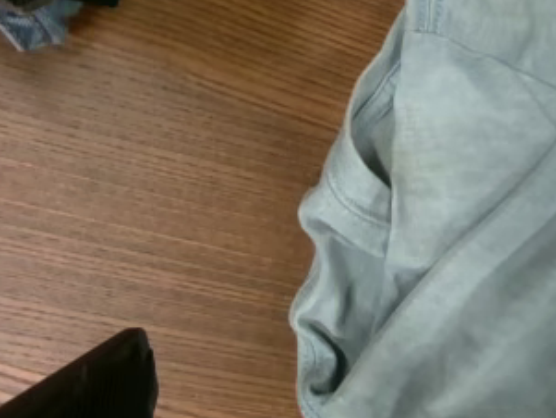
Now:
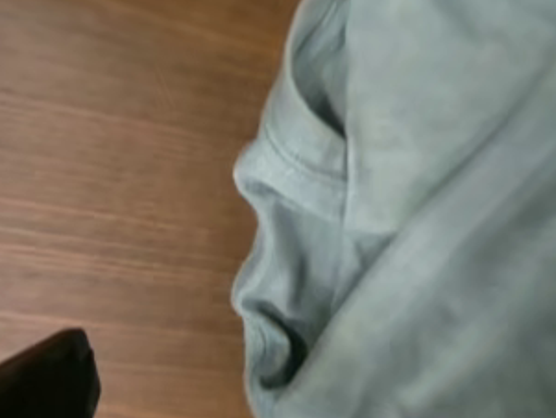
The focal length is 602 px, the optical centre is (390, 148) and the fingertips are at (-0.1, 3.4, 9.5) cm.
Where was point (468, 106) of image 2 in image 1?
[494, 164]
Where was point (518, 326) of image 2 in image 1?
[532, 354]
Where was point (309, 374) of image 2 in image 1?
[351, 384]
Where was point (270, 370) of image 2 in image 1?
[319, 380]
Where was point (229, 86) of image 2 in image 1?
[299, 140]
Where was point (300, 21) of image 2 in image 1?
[358, 90]
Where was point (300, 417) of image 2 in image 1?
out of view
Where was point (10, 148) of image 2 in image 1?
[122, 184]
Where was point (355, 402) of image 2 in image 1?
[389, 410]
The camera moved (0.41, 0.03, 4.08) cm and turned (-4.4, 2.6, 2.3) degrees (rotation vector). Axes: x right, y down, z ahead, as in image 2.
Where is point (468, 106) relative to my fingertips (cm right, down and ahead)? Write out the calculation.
In image 1: (494, 164)
Lens distortion: small
Corrected for the turn = (494, 164) rotated by (4.4, -2.6, -2.3) degrees = (466, 114)
Disparity in y = 114 - 106 = 8 px, too small to triangulate
Depth by eye ≈ 20.6 cm
Right of the camera = (x - centre x) · depth / focal length = (468 - 390) · 20.6 / 602 = 2.7 cm
Down from the camera = (y - centre y) · depth / focal length = (106 - 148) · 20.6 / 602 = -1.4 cm
Offset = (right, down, depth) - fingertips = (2.7, -1.4, 20.6) - (-0.1, 3.4, 9.5) = (2.8, -4.8, 11.1) cm
Would closing now pinch that exact spot? no
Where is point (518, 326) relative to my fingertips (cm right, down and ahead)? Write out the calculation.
In image 1: (532, 354)
Lens distortion: small
Corrected for the turn = (532, 354) rotated by (4.4, -2.6, -2.3) degrees = (508, 297)
Disparity in y = 297 - 326 = -29 px
Pixels from centre = 297 - 148 = 149 px
Depth = (focal length · move down - pixels from centre · move ahead) / disparity = (602 · 0.03 - 149 · 4.08) / (-29) = (18.06 - 607.92) / (-29) = -589.86 / (-29) = 20.3 cm
Right of the camera = (x - centre x) · depth / focal length = (518 - 390) · 20.3 / 602 = 4.3 cm
Down from the camera = (y - centre y) · depth / focal length = (326 - 148) · 20.3 / 602 = 6.0 cm
Offset = (right, down, depth) - fingertips = (4.3, 6.0, 20.3) - (-0.1, 3.4, 9.5) = (4.4, 2.6, 10.8) cm
Would closing now pinch that exact spot? no
